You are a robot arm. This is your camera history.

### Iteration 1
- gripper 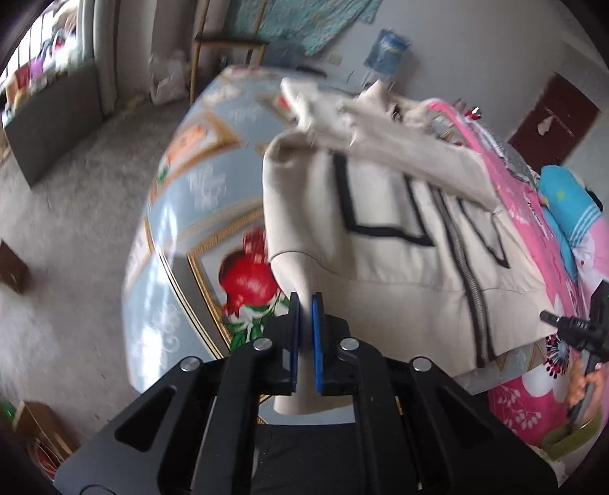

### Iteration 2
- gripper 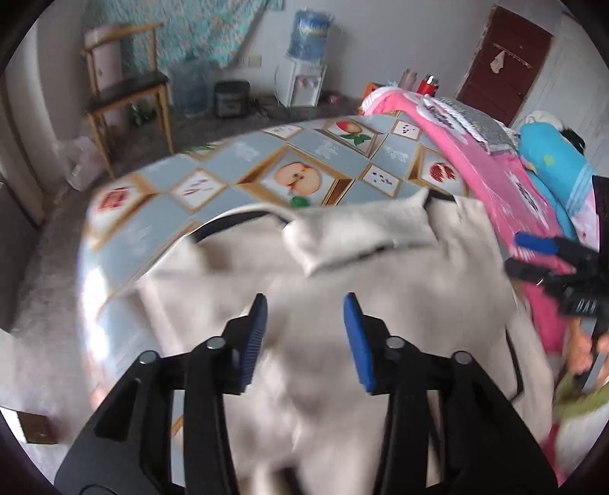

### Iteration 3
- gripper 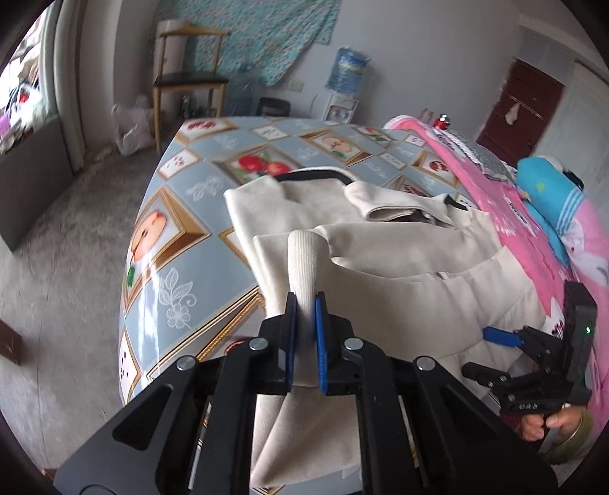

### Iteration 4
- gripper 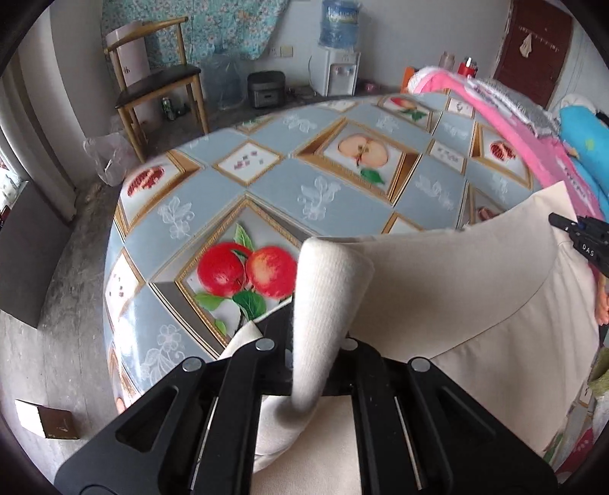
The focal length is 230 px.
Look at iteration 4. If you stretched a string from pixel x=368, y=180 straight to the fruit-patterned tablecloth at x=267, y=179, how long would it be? 115 millimetres
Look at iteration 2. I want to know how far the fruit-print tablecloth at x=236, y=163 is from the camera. Maybe 336 millimetres.
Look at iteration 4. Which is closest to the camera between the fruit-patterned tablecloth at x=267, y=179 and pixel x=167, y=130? Pretty sure it's the fruit-patterned tablecloth at x=267, y=179.
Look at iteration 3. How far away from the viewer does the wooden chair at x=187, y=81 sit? 870 millimetres, roughly.
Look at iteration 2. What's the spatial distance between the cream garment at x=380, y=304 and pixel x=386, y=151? roughly 334 millimetres
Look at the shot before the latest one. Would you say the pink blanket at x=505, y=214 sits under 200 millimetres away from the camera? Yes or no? No.
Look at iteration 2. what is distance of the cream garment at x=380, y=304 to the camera Approximately 235 millimetres.
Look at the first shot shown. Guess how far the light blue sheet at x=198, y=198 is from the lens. Roughly 191 millimetres from the viewpoint.
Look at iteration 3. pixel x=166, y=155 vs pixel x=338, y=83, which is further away Farther: pixel x=338, y=83
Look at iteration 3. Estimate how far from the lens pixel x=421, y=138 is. Maybe 644 millimetres.
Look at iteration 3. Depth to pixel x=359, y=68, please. Looks like 1391 millimetres.
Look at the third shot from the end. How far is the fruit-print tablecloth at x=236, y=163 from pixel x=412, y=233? It comes to 274 millimetres.
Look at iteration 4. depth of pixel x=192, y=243 The depth is 201 millimetres.
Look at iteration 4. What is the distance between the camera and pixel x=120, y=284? It's roughly 177 millimetres from the lens.
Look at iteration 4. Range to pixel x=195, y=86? I'd say 773 millimetres.
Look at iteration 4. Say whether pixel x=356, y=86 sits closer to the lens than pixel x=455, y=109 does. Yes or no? No.
